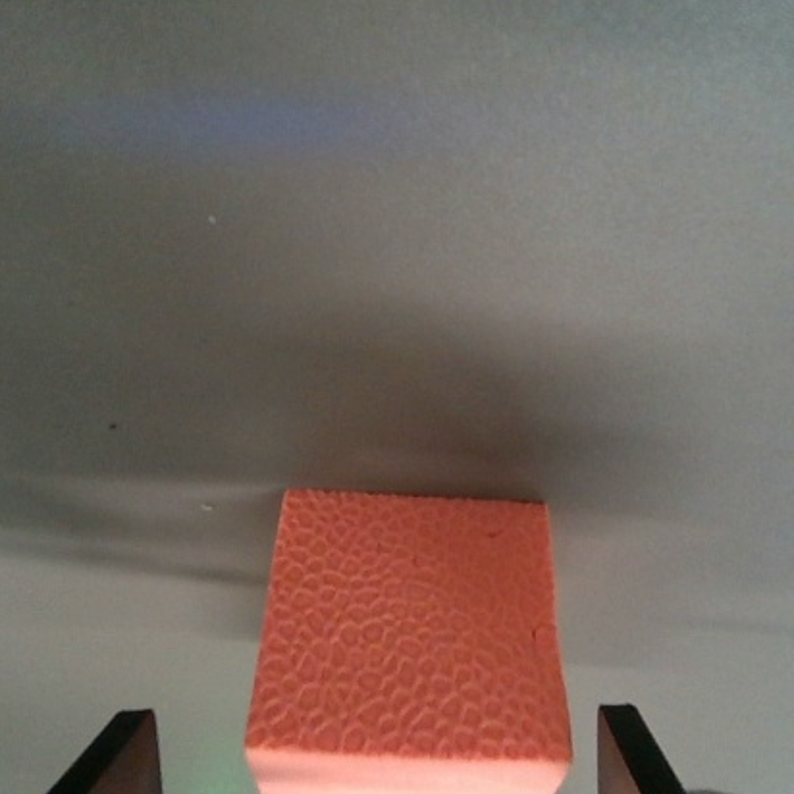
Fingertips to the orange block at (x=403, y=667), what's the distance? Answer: About 1.2 inches.
